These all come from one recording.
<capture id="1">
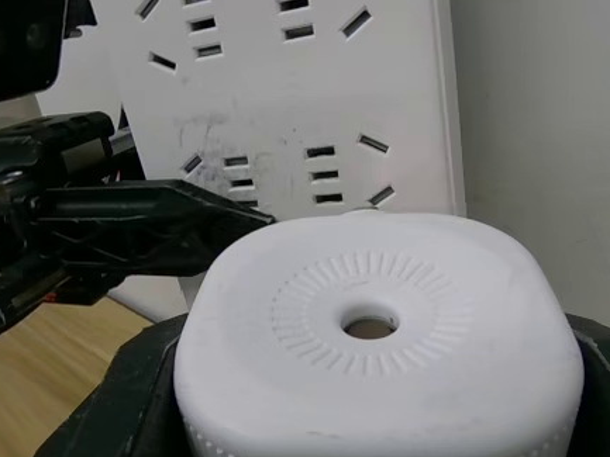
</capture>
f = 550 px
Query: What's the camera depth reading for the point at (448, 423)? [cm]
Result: 6.1 centimeters
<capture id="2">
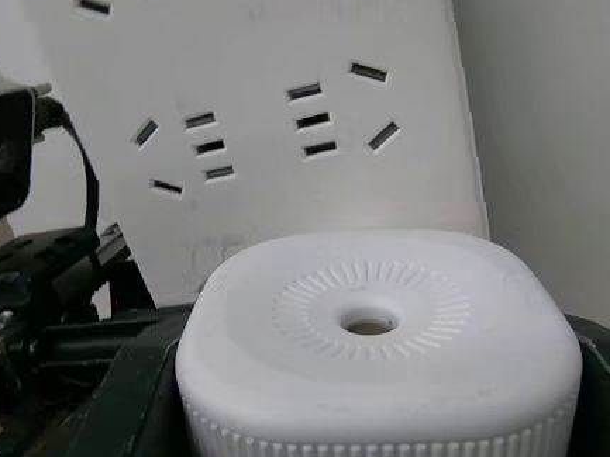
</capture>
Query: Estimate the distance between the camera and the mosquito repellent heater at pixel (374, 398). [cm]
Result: 6.3 centimeters
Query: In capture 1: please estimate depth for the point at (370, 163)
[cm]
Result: 15.1 centimeters
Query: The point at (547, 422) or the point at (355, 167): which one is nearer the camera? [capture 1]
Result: the point at (547, 422)
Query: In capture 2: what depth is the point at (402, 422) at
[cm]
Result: 6.1 centimeters
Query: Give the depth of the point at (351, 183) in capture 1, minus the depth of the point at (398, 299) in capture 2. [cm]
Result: 6.7 centimeters
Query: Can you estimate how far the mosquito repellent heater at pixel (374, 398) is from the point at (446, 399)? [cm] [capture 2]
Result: 0.8 centimeters
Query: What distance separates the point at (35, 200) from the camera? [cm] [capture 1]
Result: 16.6 centimeters
